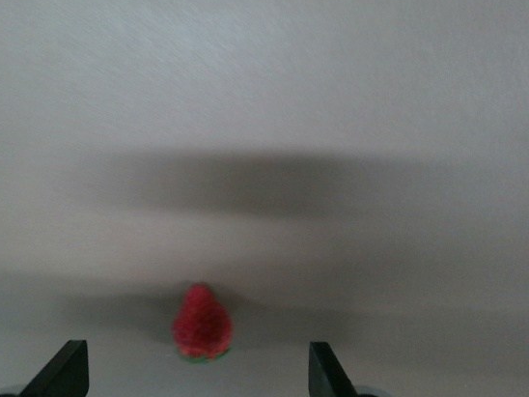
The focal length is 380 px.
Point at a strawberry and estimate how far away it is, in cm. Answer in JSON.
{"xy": [202, 325], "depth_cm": 19.1}
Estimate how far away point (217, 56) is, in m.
0.17
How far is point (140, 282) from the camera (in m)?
0.20
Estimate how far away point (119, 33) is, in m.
0.17
